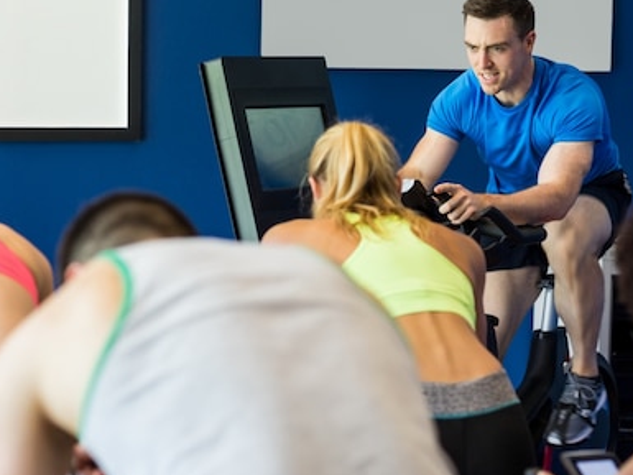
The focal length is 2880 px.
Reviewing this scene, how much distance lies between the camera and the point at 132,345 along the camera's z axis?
2.89 metres

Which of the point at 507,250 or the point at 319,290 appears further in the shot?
the point at 507,250

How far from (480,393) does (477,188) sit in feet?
16.8

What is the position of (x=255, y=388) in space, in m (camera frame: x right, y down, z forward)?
(-0.06, 0.15, 2.87)

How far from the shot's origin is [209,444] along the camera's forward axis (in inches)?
111

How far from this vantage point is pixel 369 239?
17.7ft

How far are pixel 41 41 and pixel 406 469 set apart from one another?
639 cm

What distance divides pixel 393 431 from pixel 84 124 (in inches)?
255

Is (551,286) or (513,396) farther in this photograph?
(551,286)

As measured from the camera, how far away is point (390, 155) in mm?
5710

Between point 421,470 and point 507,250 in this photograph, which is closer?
point 421,470

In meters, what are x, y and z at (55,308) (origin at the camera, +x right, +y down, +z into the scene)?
(-0.28, 0.07, 3.05)

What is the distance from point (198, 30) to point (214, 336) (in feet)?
22.0

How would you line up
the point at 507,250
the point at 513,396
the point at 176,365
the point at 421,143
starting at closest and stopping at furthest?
the point at 176,365, the point at 513,396, the point at 507,250, the point at 421,143

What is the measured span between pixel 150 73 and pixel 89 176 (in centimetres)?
40

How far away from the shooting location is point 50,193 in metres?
9.32

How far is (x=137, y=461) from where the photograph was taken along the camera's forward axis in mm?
2879

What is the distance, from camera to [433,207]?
7.16 m

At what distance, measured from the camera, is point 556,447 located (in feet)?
28.4

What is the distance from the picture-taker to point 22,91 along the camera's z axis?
9201 mm

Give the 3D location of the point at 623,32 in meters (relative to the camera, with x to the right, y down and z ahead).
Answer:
(1.12, -0.75, 10.46)

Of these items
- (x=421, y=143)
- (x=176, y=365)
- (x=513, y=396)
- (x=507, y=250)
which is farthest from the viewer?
(x=421, y=143)

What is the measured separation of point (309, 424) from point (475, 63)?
539 centimetres
